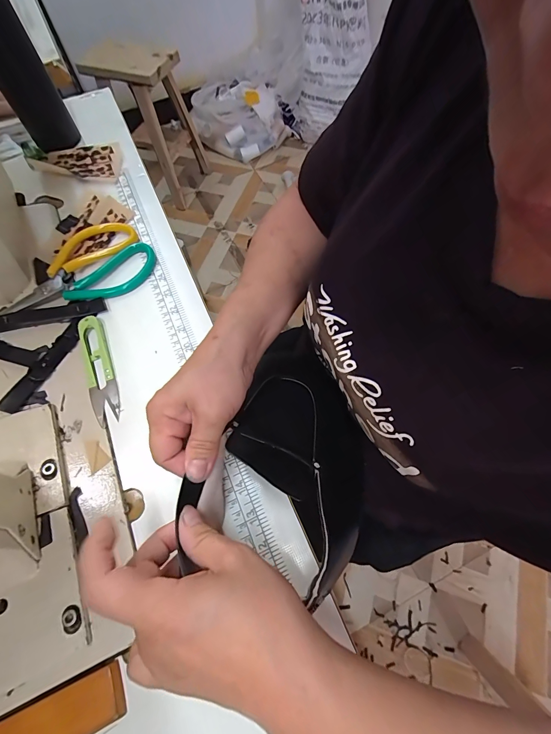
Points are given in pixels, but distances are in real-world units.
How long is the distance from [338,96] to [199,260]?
3.165ft

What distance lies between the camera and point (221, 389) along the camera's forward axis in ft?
0.769

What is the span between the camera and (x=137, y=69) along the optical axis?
3.400ft

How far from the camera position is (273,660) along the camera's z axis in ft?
0.497

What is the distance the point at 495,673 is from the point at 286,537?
83.3 centimetres

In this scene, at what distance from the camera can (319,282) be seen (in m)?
0.245

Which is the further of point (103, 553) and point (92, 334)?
point (92, 334)

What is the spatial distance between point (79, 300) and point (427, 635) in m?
1.069

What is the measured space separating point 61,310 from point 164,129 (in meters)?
1.718

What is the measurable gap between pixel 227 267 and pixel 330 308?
1181 millimetres

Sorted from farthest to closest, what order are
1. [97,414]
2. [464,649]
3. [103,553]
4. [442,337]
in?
[464,649] → [97,414] → [442,337] → [103,553]

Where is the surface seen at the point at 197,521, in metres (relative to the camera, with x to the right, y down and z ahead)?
(-0.050, 0.099, 0.213)

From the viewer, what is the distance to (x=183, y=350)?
34.5cm

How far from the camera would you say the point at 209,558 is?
0.192m

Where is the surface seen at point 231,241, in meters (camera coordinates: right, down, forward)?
(-0.187, -0.529, 1.406)

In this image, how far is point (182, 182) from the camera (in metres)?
1.527

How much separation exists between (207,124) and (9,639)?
1815mm

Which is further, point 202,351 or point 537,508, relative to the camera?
point 202,351

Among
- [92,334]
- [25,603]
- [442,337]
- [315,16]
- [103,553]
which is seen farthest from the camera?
[315,16]

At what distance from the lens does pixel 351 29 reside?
1.298 meters

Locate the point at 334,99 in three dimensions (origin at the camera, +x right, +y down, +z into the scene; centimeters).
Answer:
(26.3, -118.4, 147.4)

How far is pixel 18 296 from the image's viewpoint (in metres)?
0.369

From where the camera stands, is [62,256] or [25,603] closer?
[25,603]
